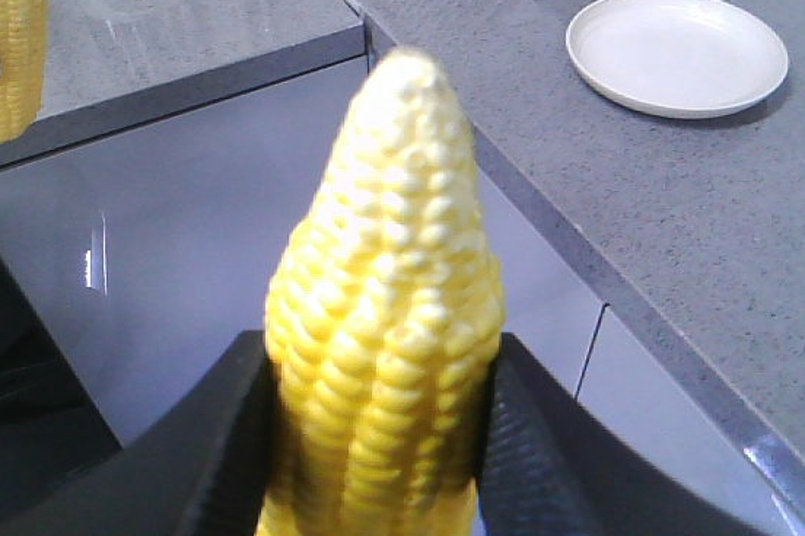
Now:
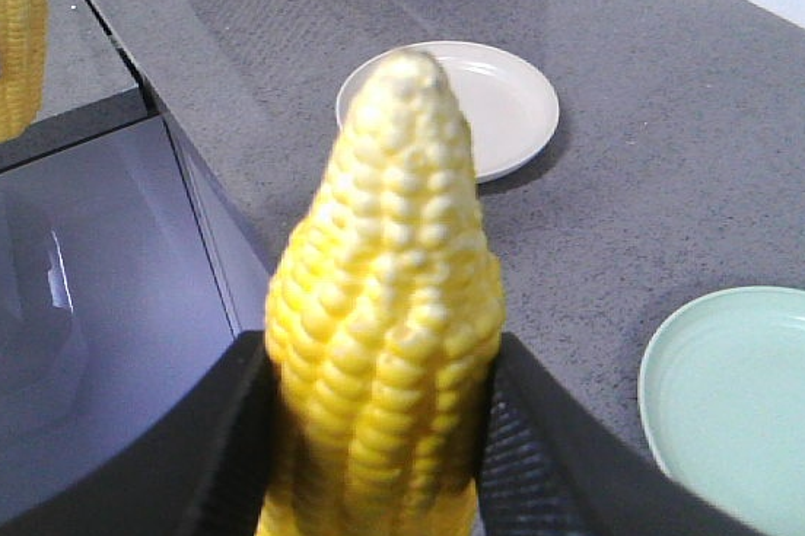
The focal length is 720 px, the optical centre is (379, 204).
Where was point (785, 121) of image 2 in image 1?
out of view
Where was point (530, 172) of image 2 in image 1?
[761, 111]
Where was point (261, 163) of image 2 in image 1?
[495, 93]
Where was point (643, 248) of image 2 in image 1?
out of view
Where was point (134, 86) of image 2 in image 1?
[359, 24]
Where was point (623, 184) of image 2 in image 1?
out of view
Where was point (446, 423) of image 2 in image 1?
moved
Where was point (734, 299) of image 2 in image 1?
out of view
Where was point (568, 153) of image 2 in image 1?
[793, 97]
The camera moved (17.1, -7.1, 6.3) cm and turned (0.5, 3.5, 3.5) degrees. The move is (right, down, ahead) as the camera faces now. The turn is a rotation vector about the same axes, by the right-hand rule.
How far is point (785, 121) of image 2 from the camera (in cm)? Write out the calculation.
Same point in image 1: out of view, so can't triangulate
Estimated depth ≈ 65.4 cm
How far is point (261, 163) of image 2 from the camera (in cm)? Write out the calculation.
Same point in image 1: (495, 93)
Lens distortion: small
With the camera's turn undone = (495, 93) rotated by (-0.5, -3.5, -3.5) degrees = (443, 95)
Shift in x = 443 - 261 = 182 px
Pixels from centre = 443 - 379 = 64 px
Depth = (focal length · move right - pixels from centre · move ahead) / shift = (720 · 17.1 - 64 · 6.3) / 182 = (12312 - 403.2) / 182 = 11908.8 / 182 = 65.4 cm
